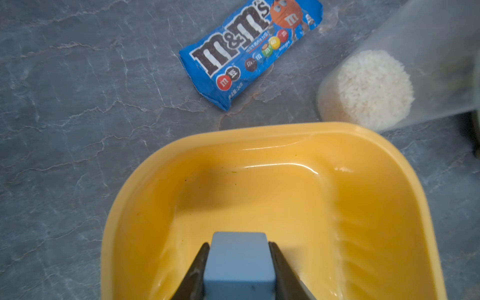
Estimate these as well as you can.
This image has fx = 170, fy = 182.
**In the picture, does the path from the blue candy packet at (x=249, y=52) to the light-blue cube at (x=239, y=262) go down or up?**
down

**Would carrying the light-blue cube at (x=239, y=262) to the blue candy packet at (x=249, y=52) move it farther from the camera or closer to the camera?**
farther

